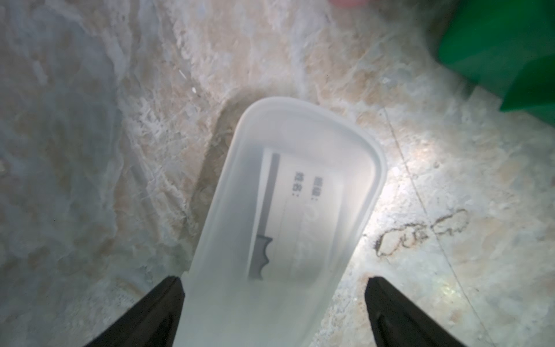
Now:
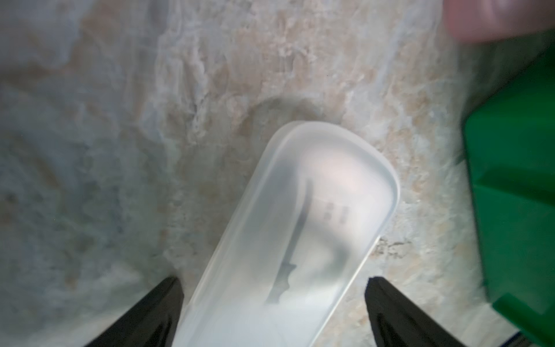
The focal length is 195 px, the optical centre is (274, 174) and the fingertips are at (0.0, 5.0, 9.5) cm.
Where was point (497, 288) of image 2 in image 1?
out of view
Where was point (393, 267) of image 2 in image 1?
[457, 245]
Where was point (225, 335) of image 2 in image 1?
out of view
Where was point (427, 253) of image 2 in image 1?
[505, 209]
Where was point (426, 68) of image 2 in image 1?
[347, 52]
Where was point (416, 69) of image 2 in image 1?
[336, 61]
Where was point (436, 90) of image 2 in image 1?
[375, 58]
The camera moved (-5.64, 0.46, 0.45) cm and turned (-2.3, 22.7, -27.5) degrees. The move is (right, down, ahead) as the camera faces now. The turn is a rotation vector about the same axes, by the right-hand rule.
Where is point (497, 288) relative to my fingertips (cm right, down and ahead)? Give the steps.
In image 1: out of view, so can't triangulate
Depth by eye ≈ 17.3 cm
Right of the camera ≈ 20.0 cm
Down from the camera ≈ 9.5 cm
Offset = (right, down, depth) - fingertips = (20.0, 9.5, 17.3) - (0.0, 5.0, 9.5) = (20.0, 4.5, 7.8) cm
Between the fingers? no
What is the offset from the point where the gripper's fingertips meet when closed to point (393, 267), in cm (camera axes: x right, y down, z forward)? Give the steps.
In image 1: (457, 245)
Lens distortion: small
Corrected for the turn = (457, 245) rotated by (2.3, -22.7, 27.5) degrees = (310, 268)
Shift in x = 310 - 393 = -83 px
Pixels from centre = 310 - 274 = 36 px
Depth = (focal length * move right - pixels from centre * move ahead) / shift = (195 * (-5.64) - 36 * 0.45) / (-83) = (-1099.8 - 16.2) / (-83) = -1116 / (-83) = 13.4 cm
Right of the camera ≈ 8.2 cm
Down from the camera ≈ 6.0 cm
Offset = (right, down, depth) - fingertips = (8.2, 6.0, 13.4) - (0.0, 5.0, 9.5) = (8.2, 1.0, 3.9) cm
Between the fingers? no
